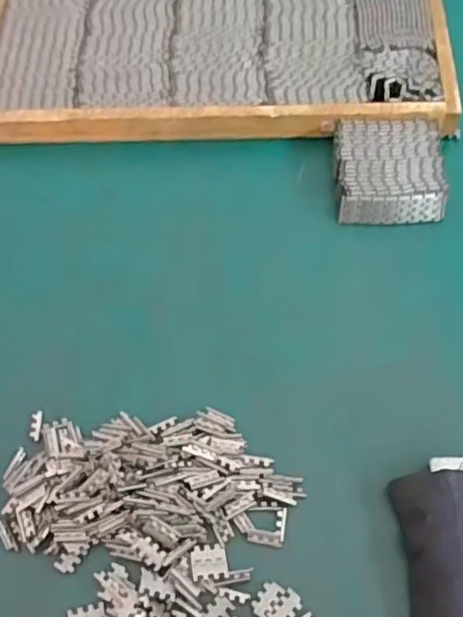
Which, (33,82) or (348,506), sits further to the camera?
(33,82)

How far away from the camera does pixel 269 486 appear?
0.383 m

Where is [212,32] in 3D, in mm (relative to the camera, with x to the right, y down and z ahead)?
(-18, -233, 574)

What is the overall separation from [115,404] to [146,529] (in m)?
0.110

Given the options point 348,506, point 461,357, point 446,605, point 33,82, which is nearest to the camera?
point 446,605

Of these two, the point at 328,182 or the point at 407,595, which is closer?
the point at 407,595

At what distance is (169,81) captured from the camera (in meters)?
0.543

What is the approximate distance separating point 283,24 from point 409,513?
427mm

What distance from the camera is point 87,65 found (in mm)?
556

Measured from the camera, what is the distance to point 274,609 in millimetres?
345

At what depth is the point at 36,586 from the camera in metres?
0.354

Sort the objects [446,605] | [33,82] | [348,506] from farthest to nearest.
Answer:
[33,82], [348,506], [446,605]

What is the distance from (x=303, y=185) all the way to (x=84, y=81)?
205 mm

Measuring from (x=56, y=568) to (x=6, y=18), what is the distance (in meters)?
0.479

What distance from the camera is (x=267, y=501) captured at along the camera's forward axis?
1.244 ft

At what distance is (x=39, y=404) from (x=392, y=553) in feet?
0.870

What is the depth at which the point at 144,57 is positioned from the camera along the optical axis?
55.9cm

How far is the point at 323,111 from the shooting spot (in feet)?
1.724

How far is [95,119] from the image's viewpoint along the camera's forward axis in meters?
0.528

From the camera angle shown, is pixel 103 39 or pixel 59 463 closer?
pixel 59 463

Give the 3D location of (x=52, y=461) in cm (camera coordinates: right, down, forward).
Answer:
(-11.6, 10.0, 38.5)

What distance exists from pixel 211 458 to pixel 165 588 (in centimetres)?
8.7

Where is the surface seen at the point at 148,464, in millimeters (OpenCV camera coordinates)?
(-54, 101, 384)
